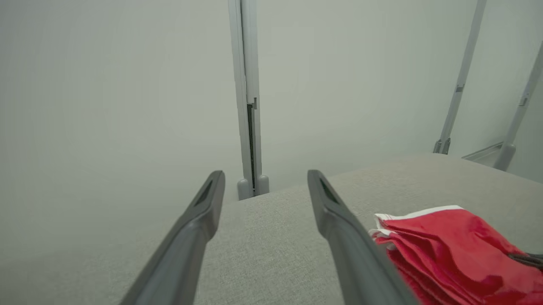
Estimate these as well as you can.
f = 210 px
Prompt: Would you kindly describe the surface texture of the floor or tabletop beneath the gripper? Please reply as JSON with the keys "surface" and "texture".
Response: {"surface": "grey floor or tabletop", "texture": "finely speckled"}

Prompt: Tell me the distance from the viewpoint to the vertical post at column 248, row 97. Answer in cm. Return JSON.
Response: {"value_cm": 61.5}

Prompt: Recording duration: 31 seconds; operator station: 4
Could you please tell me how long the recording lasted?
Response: 31 seconds

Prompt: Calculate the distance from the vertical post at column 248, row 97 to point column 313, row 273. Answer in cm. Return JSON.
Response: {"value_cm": 51.0}

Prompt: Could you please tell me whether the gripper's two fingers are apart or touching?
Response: Apart

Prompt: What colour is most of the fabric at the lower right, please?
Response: Red

